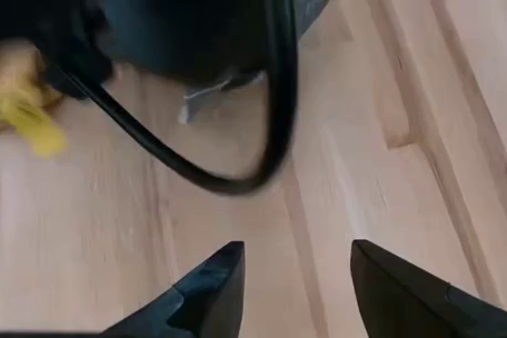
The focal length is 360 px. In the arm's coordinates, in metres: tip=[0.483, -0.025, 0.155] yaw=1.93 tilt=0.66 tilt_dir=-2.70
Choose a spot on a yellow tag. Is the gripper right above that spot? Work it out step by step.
Yellow tag: at (15, 103)
Going straight down, the gripper lands at: (293, 288)
Error right in the picture ~ -0.218 m
Error up in the picture ~ 0.141 m
Picture right, in the arm's axes = (cos(yaw), sin(yaw)) = (cos(1.93), sin(1.93)) = (-0.352, 0.936)
Picture up, in the arm's axes = (-sin(yaw), cos(yaw)) = (-0.936, -0.352)
Move = error right * picture right + error up * picture up = -0.218 * (-0.352, 0.936) + 0.141 * (-0.936, -0.352) = (-0.055, -0.254) m
New position = tip + move = (0.483, -0.025) + (-0.055, -0.254) = (0.428, -0.279) m
Distance to move = sqrt((-0.055)**2 + (-0.254)**2) = 0.260 m
Lined up (within 0.02 m)? 0.260 >= 0.02, so no
